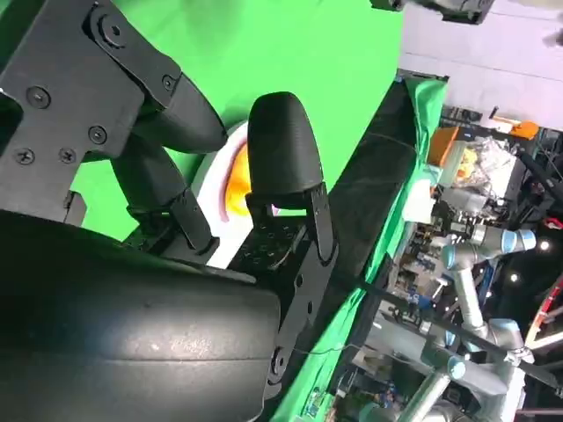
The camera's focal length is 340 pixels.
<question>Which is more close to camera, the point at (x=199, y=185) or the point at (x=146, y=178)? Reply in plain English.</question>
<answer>From the camera's viewpoint, the closer of the point at (x=199, y=185) and the point at (x=146, y=178) is the point at (x=146, y=178).</answer>
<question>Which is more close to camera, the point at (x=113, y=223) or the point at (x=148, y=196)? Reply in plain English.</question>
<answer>From the camera's viewpoint, the closer of the point at (x=113, y=223) and the point at (x=148, y=196) is the point at (x=148, y=196).</answer>
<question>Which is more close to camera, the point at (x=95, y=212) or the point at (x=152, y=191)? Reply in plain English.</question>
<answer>From the camera's viewpoint, the closer of the point at (x=95, y=212) and the point at (x=152, y=191) is the point at (x=152, y=191).</answer>
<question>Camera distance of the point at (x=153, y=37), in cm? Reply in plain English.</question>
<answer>The camera is separated from the point at (x=153, y=37) by 23.2 centimetres.</answer>
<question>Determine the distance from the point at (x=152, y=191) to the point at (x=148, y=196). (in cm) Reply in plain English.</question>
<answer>The direct distance between the point at (x=152, y=191) and the point at (x=148, y=196) works out to 0.3 centimetres.</answer>
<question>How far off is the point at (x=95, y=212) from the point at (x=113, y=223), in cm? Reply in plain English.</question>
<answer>Taking depth into account, the point at (x=113, y=223) and the point at (x=95, y=212) are 2.1 centimetres apart.</answer>
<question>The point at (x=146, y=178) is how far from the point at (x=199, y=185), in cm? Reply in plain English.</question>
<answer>Between the point at (x=199, y=185) and the point at (x=146, y=178), the distance is 18.4 centimetres.</answer>
